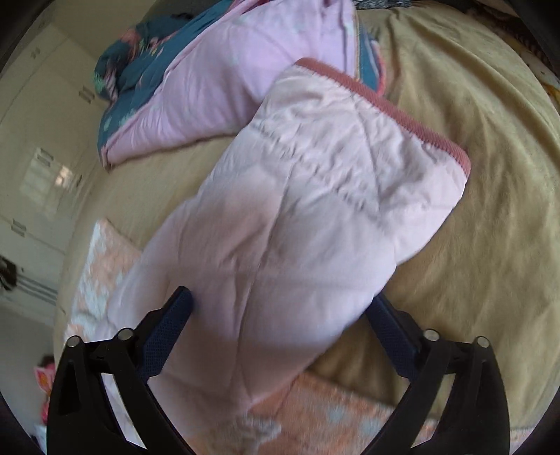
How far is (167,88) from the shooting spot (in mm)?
220

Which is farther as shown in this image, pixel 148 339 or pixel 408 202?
pixel 408 202

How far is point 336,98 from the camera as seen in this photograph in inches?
4.72

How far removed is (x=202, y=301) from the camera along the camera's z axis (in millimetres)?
118

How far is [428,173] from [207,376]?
16.4 centimetres

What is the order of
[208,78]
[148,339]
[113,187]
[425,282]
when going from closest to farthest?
[148,339] < [425,282] < [208,78] < [113,187]

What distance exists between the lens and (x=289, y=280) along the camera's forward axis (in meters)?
0.101

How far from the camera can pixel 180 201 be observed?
19.1 cm

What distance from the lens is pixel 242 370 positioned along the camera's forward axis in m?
0.091

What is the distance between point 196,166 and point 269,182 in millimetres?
121

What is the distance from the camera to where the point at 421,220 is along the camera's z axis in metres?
0.090

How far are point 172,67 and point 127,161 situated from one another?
40.9 centimetres

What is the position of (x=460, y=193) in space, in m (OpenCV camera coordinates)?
(0.102, -0.021, 0.087)

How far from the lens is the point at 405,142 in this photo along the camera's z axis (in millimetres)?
101

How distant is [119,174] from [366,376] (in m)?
0.692

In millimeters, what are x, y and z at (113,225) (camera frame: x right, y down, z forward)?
(-304, -9, 311)

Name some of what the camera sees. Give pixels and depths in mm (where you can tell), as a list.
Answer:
- rose-trimmed cuff [389, 110]: 108 mm
- beige bed sheet [472, 228]

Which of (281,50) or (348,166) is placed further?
(281,50)
